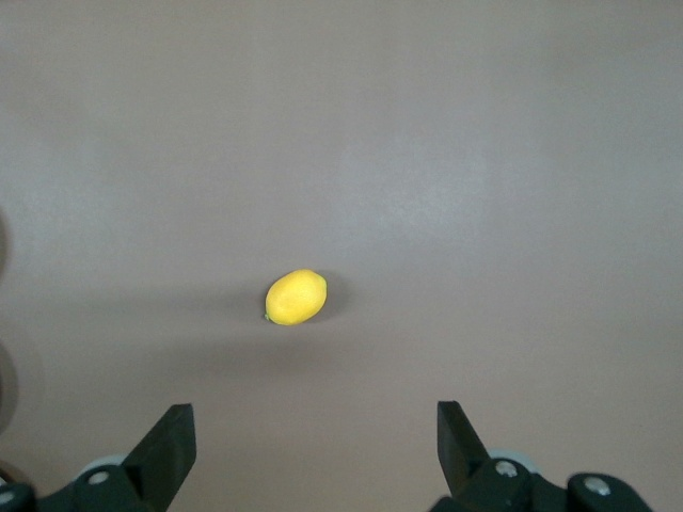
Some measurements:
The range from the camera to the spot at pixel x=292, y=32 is 56 cm.
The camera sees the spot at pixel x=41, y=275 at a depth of 57 cm.
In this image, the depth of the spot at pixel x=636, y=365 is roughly 56 cm.
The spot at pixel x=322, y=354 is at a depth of 57 cm.
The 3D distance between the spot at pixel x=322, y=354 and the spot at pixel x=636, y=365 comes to 43 cm.
